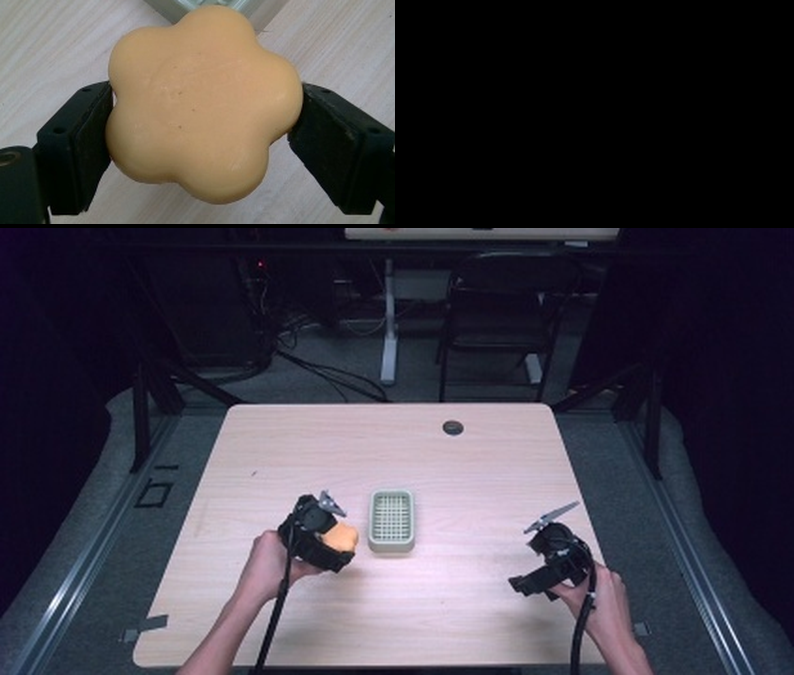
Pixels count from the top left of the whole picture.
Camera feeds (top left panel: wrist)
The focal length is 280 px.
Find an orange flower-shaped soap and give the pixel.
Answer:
(202, 102)

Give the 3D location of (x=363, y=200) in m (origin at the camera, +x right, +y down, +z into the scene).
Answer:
(0.044, 0.023, 0.076)

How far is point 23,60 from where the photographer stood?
0.601 feet

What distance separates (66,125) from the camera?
69 millimetres

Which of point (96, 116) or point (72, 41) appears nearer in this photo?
point (96, 116)

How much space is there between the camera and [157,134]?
7.7cm

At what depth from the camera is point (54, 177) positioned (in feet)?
0.226

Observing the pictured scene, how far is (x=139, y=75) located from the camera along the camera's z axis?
8.2 cm

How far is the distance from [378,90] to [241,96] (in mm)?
152

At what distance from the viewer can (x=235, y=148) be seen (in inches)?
3.01

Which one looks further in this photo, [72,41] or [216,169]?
[72,41]

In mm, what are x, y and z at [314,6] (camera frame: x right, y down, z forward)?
(81, -74, 194)

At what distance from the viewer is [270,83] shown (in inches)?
3.18

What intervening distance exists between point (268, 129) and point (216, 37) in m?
0.031

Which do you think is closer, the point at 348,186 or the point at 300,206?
the point at 348,186

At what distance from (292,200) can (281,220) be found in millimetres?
14

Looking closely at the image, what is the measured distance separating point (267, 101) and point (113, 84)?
0.046m

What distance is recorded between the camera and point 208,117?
0.257 feet
